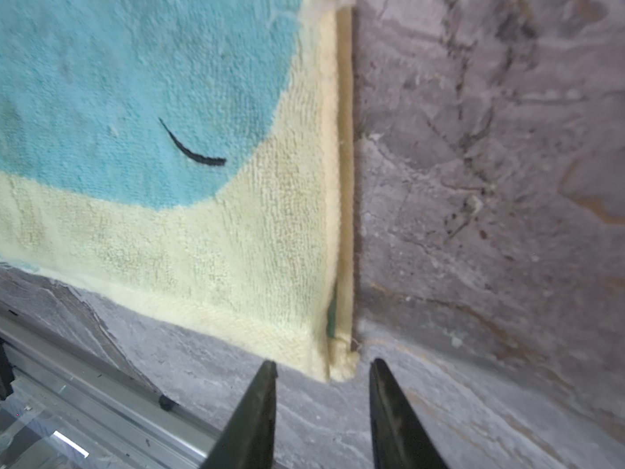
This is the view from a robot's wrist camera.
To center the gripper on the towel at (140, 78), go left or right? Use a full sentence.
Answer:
Compared with the jaws, the towel is off to the left.
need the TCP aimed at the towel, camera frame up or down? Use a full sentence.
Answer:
For the jaws to point directly at the towel, the camera frame direction is up.
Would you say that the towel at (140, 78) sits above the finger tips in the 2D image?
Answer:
Yes.
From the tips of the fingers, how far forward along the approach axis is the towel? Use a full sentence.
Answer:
To be level with the towel, the gripper must still advance 4.4 centimetres.
